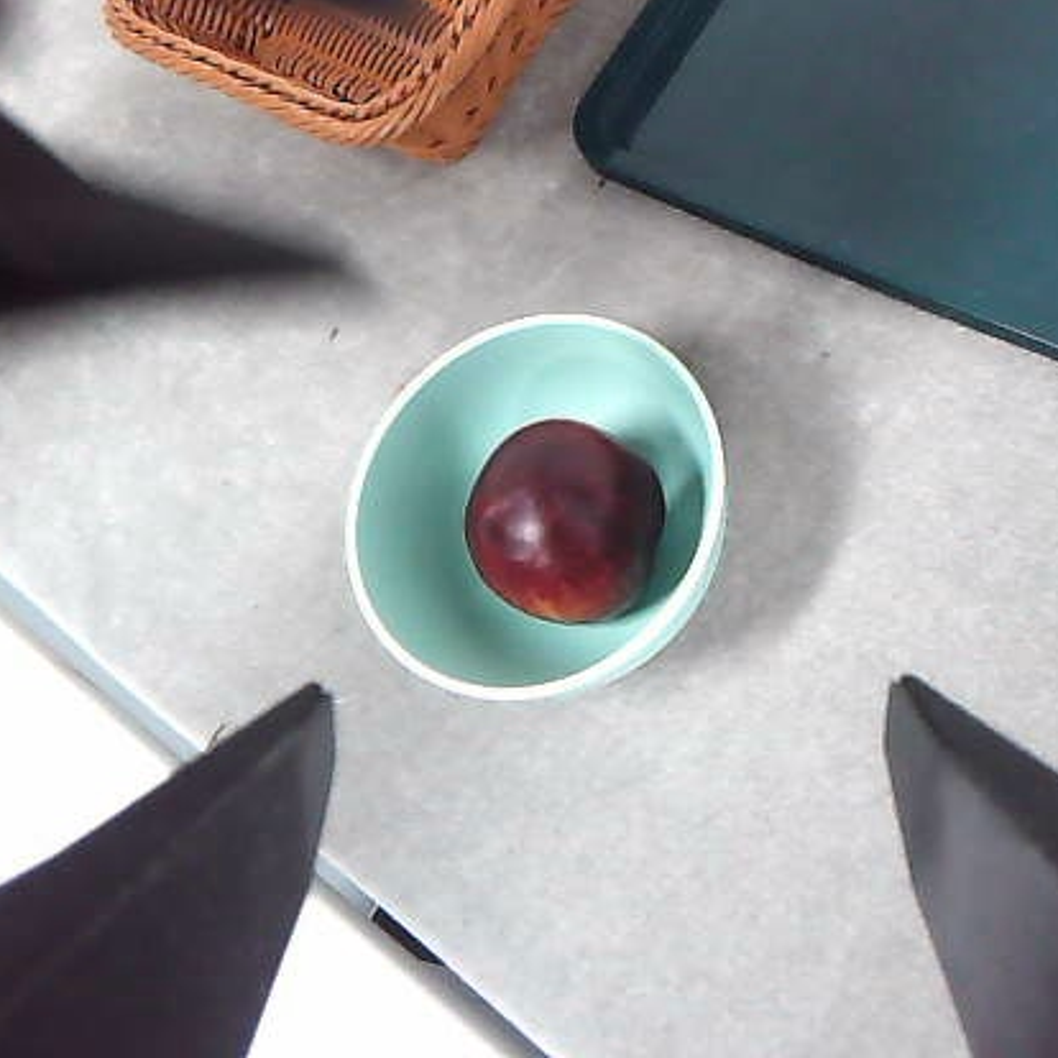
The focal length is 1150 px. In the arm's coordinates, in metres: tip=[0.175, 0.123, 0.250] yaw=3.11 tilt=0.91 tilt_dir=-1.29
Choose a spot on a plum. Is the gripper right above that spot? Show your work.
Plum: pixel (566, 517)
Where the gripper would land: (909, 914)
Error right in the image ≈ -0.077 m
Error up in the image ≈ 0.102 m
Image right, in the arm's axes = (cos(yaw), sin(yaw)) = (cos(3.11), sin(3.11)) = (-1.000, 0.032)
Image up, in the arm's axes = (-sin(yaw), cos(yaw)) = (-0.032, -1.000)
Move = error right × image right + error up × image up = -0.077 × (-1.000, 0.032) + 0.102 × (-0.032, -1.000) = (0.074, -0.104) m
Target = tip + move = (0.175, 0.123) + (0.074, -0.104) = (0.249, 0.019) m
Distance to move = √(0.074² + (-0.104)²) = 0.128 m
Lined up (within 0.02 m)? 0.128 ≥ 0.02, so no
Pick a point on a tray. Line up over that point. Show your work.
Tray: pixel (1020, 116)
Where the gripper would land: (909, 914)
Error right in the image ≈ 0.065 m
Error up in the image ≈ 0.247 m
Image right, in the arm's axes = (cos(yaw), sin(yaw)) = (cos(3.11), sin(3.11)) = (-1.000, 0.032)
Image up, in the arm's axes = (-sin(yaw), cos(yaw)) = (-0.032, -1.000)
Move = error right × image right + error up × image up = 0.065 × (-1.000, 0.032) + 0.247 × (-0.032, -1.000) = (-0.073, -0.245) m
Target = tip + move = (0.175, 0.123) + (-0.073, -0.245) = (0.102, -0.122) m
Distance to move = √((-0.073)² + (-0.245)²) = 0.256 m
Lined up before moving (within 0.02 m)? 0.256 ≥ 0.02, so no
